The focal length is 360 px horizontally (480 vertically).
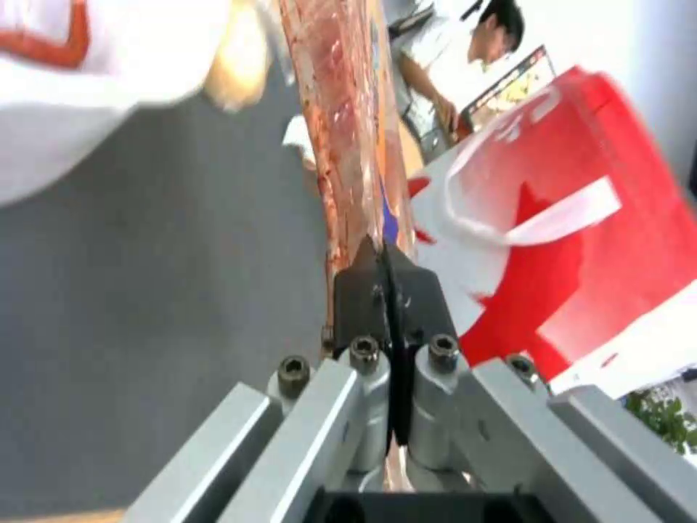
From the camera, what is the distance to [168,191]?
21.2cm

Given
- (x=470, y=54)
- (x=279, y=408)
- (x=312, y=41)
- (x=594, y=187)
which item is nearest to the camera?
(x=279, y=408)

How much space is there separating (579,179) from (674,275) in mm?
94

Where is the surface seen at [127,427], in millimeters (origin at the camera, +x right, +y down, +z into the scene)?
(-99, 55, 156)

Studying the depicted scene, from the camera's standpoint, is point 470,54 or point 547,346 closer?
point 547,346

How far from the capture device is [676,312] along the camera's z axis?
0.30 metres

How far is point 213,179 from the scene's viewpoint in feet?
0.81

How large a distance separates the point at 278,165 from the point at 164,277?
0.15 meters

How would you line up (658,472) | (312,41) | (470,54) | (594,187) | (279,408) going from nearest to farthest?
1. (658,472)
2. (279,408)
3. (312,41)
4. (594,187)
5. (470,54)

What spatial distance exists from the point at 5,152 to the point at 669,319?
0.44 metres

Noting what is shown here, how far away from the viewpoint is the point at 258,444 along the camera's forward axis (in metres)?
0.08

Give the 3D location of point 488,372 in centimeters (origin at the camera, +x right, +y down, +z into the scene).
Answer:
(3.2, 1.9, 8.0)

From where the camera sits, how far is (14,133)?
0.349 feet

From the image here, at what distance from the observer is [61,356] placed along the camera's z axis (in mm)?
147

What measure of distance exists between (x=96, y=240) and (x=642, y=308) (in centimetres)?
40.2

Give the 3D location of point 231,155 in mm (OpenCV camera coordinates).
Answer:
(-90, -63, 273)

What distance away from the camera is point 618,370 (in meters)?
0.33

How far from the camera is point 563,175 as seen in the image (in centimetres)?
31.3

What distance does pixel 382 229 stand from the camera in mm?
144

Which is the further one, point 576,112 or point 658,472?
point 576,112

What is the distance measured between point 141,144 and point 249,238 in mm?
79

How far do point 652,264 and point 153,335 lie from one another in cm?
37.0
